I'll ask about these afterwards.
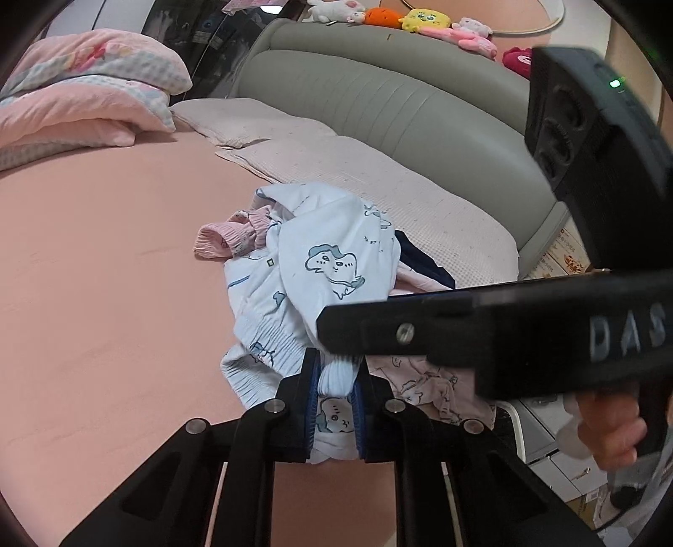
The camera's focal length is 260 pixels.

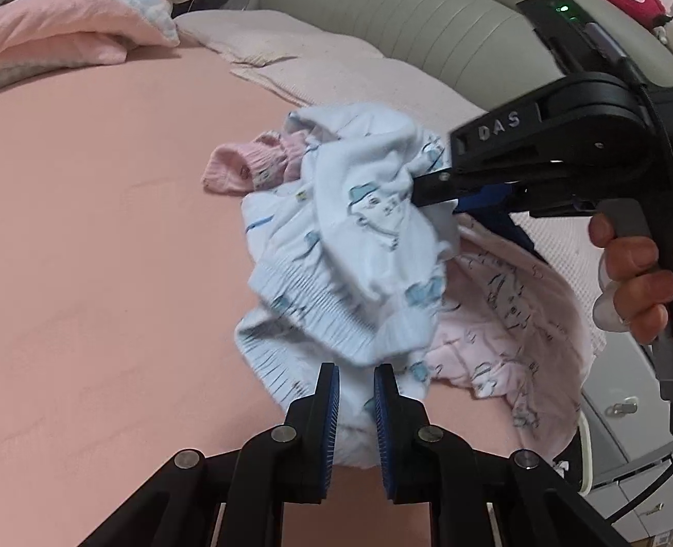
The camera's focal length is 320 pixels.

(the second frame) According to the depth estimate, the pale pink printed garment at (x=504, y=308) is 21 centimetres from the camera.
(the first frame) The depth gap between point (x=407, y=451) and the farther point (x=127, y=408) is 7 centimetres.
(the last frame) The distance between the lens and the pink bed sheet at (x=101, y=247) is 18 centimetres.
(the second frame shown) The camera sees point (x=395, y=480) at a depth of 7 centimetres.
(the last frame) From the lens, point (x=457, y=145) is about 12 centimetres away.
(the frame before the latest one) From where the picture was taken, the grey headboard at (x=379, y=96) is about 68 centimetres away.
